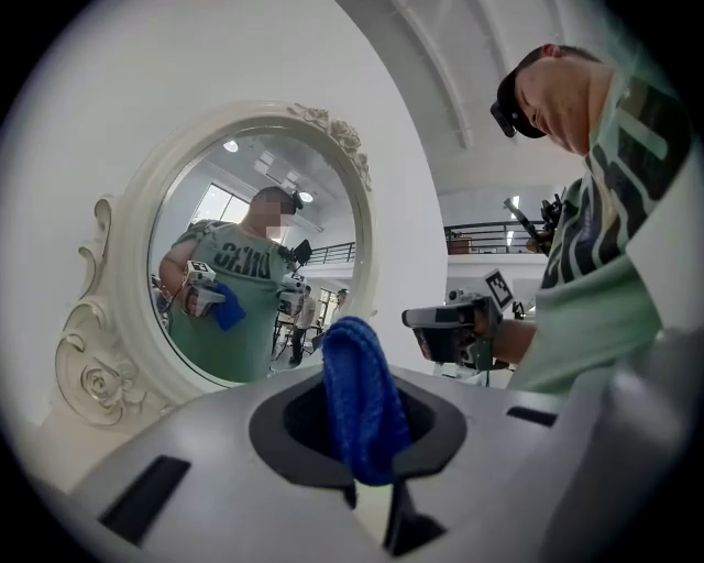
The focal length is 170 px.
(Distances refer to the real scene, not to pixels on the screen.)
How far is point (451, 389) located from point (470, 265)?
3.996 meters

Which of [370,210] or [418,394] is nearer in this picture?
[418,394]

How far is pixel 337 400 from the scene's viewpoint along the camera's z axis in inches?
2.96

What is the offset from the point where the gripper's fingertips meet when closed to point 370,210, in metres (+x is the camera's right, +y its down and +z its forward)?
(0.045, -0.257, 0.352)

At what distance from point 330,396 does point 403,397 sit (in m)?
0.038

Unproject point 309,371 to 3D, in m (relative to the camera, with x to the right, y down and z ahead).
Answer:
(-0.026, 0.056, 0.094)

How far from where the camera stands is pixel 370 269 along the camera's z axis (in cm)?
46.7

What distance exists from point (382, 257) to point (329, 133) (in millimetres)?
382

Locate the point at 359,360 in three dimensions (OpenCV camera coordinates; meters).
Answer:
(0.004, 0.044, 0.086)

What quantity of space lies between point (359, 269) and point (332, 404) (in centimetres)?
42.2

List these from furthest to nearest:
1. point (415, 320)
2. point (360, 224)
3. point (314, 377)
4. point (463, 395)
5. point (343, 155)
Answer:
point (360, 224)
point (343, 155)
point (415, 320)
point (314, 377)
point (463, 395)

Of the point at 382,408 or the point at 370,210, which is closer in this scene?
the point at 382,408

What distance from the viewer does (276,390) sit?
0.224 feet

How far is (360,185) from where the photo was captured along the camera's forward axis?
438 mm

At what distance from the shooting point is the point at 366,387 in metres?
0.078

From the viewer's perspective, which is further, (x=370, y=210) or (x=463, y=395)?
(x=370, y=210)

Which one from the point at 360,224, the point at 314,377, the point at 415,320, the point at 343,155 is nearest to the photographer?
the point at 314,377

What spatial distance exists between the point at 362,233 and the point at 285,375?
0.453 m

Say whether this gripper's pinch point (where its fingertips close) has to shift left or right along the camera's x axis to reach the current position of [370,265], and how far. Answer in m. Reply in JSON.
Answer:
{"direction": "right", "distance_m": 0.044}

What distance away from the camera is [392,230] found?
59.3cm

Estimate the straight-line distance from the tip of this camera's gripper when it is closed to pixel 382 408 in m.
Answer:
0.041

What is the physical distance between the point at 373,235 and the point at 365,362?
1.408 feet

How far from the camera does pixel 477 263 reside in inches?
120.98

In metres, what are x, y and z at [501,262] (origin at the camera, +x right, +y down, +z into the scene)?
(3.116, -0.387, 2.807)

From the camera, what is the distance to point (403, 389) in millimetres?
74

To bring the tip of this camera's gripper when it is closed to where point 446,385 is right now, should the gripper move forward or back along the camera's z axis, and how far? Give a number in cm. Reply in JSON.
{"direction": "back", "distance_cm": 4.2}

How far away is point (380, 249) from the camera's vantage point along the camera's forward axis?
51.2 centimetres
